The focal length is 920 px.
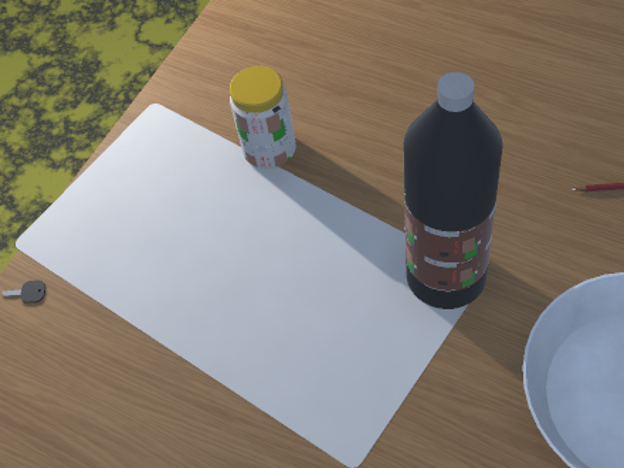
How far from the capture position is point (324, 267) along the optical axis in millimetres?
1042

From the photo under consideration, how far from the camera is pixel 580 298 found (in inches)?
37.63

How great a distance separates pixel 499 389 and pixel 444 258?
0.150 m

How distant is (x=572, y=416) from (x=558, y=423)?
0.053 feet

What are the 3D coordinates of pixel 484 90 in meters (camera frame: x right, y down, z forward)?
(0.217, -0.181, 1.159)

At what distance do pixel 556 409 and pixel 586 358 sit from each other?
65 millimetres

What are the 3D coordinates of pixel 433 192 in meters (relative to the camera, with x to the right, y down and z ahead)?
(0.108, -0.037, 0.823)

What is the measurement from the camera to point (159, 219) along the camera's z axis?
1098 millimetres

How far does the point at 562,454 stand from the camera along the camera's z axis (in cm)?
86.1

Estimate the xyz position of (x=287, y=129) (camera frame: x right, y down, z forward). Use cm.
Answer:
(-2.9, -12.2, 108.0)

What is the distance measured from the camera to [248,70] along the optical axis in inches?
41.39

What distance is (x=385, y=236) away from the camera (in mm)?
1056

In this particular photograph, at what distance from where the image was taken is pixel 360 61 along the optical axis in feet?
3.952

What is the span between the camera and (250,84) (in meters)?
1.039

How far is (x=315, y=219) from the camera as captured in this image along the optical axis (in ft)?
3.536
